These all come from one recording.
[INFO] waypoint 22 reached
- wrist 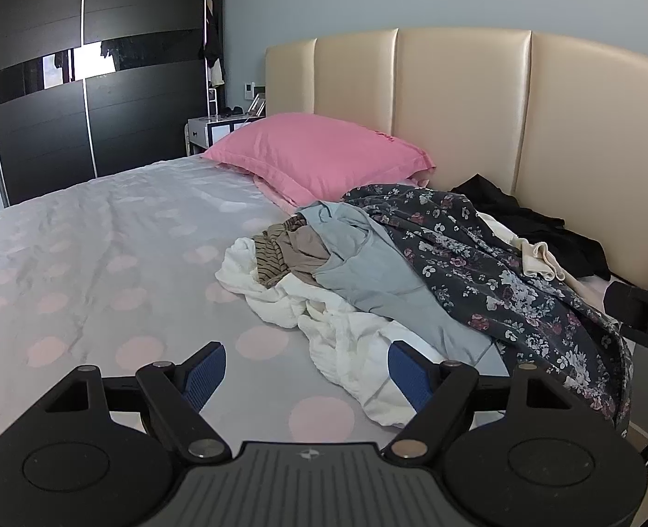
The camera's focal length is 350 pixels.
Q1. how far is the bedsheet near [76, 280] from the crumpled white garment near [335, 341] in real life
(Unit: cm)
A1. 54.6

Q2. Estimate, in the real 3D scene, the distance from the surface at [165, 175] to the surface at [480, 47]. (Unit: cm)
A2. 119.0

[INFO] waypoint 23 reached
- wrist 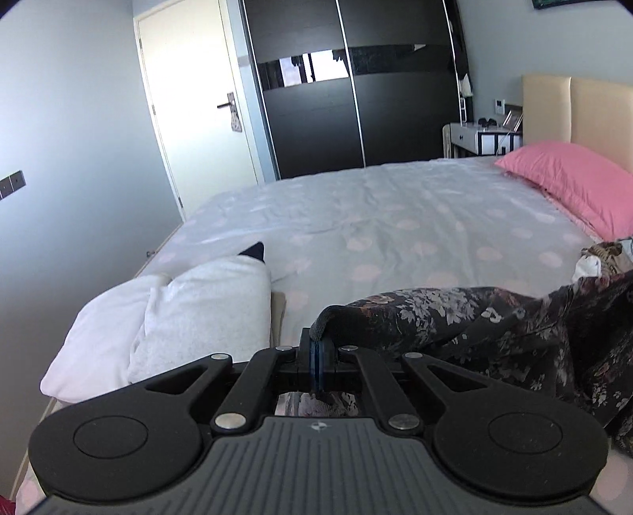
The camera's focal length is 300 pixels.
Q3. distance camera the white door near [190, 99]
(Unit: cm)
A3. 196.7

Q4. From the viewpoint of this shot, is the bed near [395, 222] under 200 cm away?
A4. yes

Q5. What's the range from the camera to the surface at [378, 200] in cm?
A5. 103.0

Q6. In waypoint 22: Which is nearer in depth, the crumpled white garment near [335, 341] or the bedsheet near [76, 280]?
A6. crumpled white garment

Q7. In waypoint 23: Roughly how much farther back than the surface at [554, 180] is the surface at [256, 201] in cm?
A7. 46.1

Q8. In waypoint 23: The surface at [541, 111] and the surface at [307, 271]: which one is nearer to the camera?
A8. surface at [307, 271]

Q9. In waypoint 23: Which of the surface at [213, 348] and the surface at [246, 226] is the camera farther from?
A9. surface at [246, 226]

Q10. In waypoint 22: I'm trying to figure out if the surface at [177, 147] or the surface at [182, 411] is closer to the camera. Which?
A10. surface at [182, 411]

